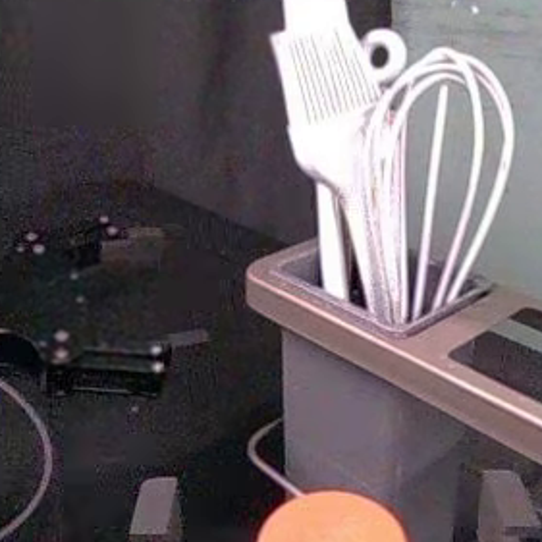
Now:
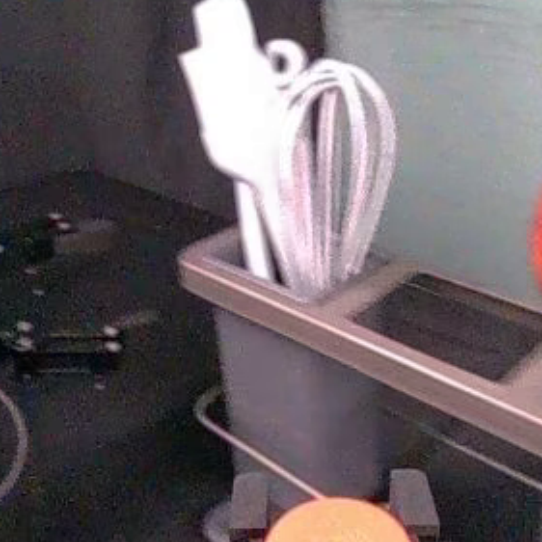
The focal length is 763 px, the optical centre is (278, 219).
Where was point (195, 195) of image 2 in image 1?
[247, 217]
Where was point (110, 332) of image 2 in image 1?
[155, 351]
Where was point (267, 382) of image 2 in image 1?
[334, 423]
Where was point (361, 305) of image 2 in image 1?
[458, 340]
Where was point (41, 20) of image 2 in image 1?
[101, 23]
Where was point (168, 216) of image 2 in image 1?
[219, 235]
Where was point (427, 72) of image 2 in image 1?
hidden
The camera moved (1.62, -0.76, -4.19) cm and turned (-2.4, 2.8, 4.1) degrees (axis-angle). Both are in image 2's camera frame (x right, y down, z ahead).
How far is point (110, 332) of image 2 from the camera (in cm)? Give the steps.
Match in image 1: (155, 351)
Lens distortion: small
With the camera's turn undone = (155, 351) rotated by (2.4, -2.8, -4.1) degrees = (126, 329)
Parallax in x = 126 - 110 = 16 px
Pixels from centre = 126 - 278 = -152 px
Depth = (focal length * move right - pixels from centre * move ahead) / parallax = (763 * 1.62 - (-152) * (-4.19)) / 16 = (1236.06 - 636.88) / 16 = 599.18 / 16 = 37.4 cm
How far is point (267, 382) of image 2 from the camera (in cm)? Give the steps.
Match in image 1: (334, 423)
Lens distortion: small
With the camera's turn undone = (334, 423) rotated by (2.4, -2.8, -4.1) degrees = (309, 385)
Parallax in x = 309 - 267 = 42 px
Pixels from centre = 309 - 278 = 31 px
Depth = (focal length * move right - pixels from centre * move ahead) / parallax = (763 * 1.62 - 31 * (-4.19)) / 42 = (1236.06 - (-129.89)) / 42 = 1365.95 / 42 = 32.5 cm
